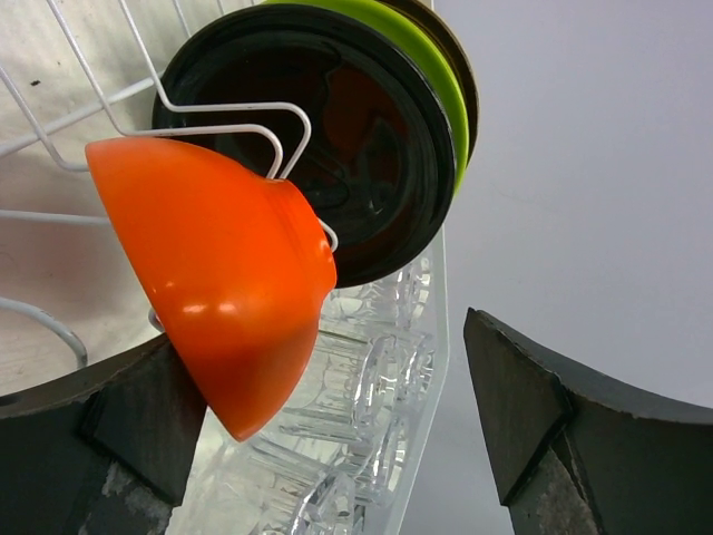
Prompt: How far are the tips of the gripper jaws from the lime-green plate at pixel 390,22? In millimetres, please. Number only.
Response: 143

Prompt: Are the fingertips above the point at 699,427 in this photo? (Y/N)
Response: Y.

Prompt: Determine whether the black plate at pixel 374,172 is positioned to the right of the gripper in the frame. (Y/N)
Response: Y.

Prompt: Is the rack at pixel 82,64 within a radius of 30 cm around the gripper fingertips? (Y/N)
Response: Y.

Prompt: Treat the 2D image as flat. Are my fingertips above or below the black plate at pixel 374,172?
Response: Below.

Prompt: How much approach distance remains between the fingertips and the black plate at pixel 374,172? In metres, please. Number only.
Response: 0.107

